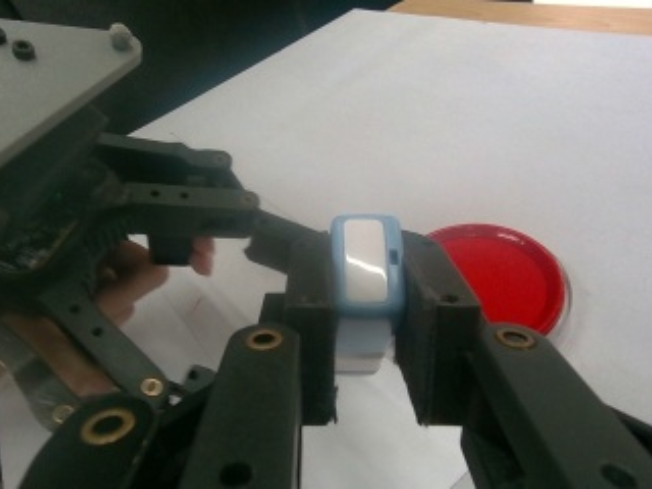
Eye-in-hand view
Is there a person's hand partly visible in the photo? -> Yes, on the left side.
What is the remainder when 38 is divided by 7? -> The remainder is 3.
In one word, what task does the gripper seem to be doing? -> Holding
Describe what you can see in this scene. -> A black robot gripper holds a small light blue and white plastic object above a white surface. A round red item sits behind it to the right. On the left there is another dark mechanical arm with part of a person's hand visible behind it.
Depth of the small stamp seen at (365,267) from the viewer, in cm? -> ~9.0 centimeters
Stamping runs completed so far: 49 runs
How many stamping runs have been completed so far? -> 49 stamping runs have been completed so far.
